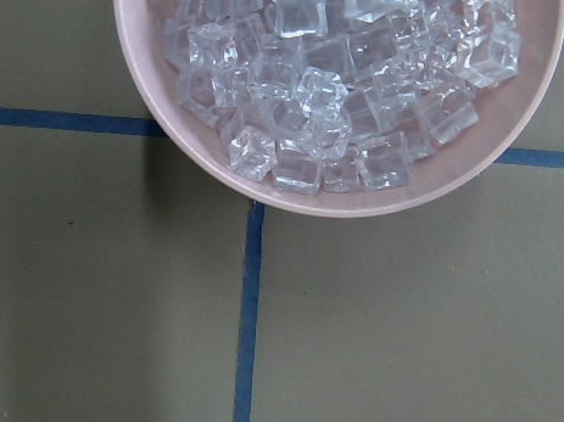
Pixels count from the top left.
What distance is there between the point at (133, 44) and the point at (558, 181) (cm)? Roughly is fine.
27 centimeters
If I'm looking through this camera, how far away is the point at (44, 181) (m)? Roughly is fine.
0.33 meters
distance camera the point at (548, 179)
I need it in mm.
357 millimeters
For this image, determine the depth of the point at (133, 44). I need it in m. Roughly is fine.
0.25 meters
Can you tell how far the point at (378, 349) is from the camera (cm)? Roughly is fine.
35 centimeters
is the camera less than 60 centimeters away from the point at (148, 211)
yes
